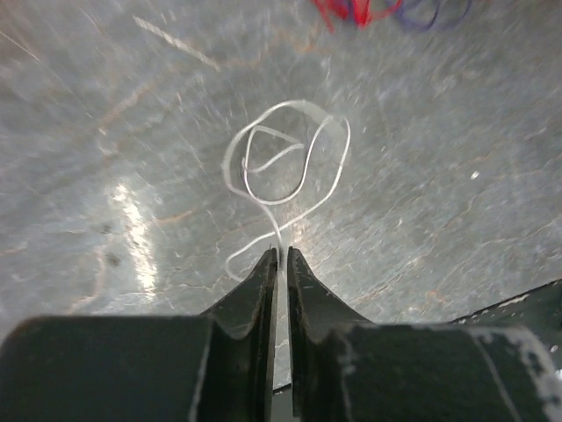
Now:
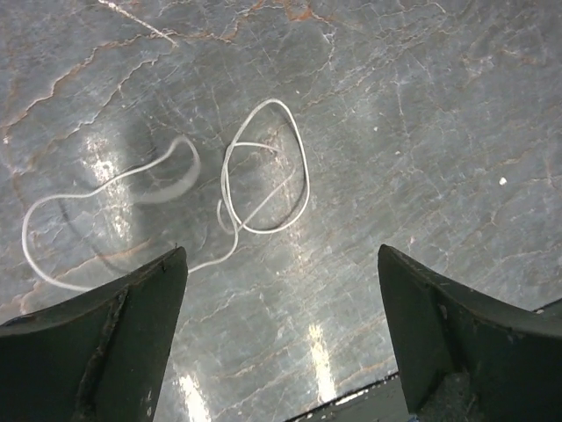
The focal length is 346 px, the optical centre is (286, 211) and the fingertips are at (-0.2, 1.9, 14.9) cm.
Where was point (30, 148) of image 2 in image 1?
[118, 138]
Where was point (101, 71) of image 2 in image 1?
[168, 86]
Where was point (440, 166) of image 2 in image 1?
[419, 160]
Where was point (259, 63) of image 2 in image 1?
[276, 81]
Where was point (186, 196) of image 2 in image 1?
[222, 176]
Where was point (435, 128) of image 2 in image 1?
[413, 131]
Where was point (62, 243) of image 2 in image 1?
[133, 208]
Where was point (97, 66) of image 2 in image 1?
[166, 83]
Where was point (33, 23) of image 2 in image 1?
[128, 55]
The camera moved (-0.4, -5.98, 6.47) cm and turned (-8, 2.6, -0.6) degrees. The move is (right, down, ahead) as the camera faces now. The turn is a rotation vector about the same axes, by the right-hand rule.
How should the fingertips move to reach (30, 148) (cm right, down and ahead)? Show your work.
Match in image 1: (118, 138)
Lens distortion: small
With the camera's turn undone = (118, 138) rotated by (8, -2.6, 0.6) degrees = (92, 81)
Shift in y = 81 - 148 = -67 px
Pixels from centre = 81 - 211 = -130 px
Depth = (focal length · move down - pixels from centre · move ahead) / shift = (346 · (-5.98) - (-130) · 6.47) / (-67) = (-2069.08 - (-841.1)) / (-67) = -1227.98 / (-67) = 18.3 cm
Right of the camera ≈ -13.7 cm
Down from the camera ≈ -3.4 cm
Offset = (right, down, depth) - fingertips = (-13.7, -3.4, 18.3) - (-0.2, 1.9, 14.9) = (-13.5, -5.3, 3.4) cm
If I closed now, would that point be between the fingertips? no
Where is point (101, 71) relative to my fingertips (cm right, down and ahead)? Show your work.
Match in image 1: (168, 86)
Lens distortion: small
With the camera's turn undone = (168, 86) rotated by (8, -2.6, 0.6) degrees = (144, 24)
Shift in y = 24 - 71 = -47 px
Pixels from centre = 24 - 211 = -187 px
Depth = (focal length · move down - pixels from centre · move ahead) / shift = (346 · (-5.98) - (-187) · 6.47) / (-47) = (-2069.08 - (-1209.89)) / (-47) = -859.19 / (-47) = 18.3 cm
Right of the camera = (x - centre x) · depth / focal length = (101 - 286) · 18.3 / 346 = -9.8 cm
Down from the camera = (y - centre y) · depth / focal length = (71 - 211) · 18.3 / 346 = -7.4 cm
Offset = (right, down, depth) - fingertips = (-9.8, -7.4, 18.3) - (-0.2, 1.9, 14.9) = (-9.6, -9.3, 3.4) cm
If I closed now, would that point be between the fingertips? no
